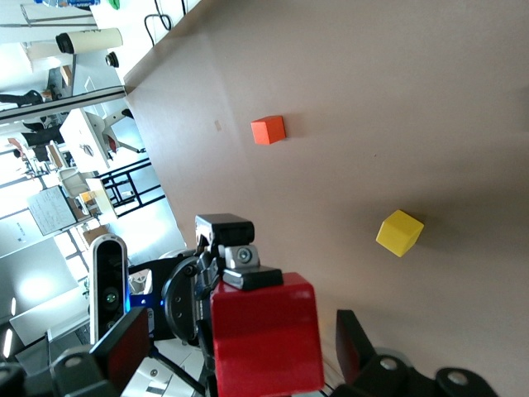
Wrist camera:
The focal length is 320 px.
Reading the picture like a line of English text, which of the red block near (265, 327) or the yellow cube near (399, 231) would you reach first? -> The red block
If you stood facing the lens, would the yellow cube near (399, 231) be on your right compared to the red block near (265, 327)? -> No
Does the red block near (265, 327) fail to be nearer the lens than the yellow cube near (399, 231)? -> No
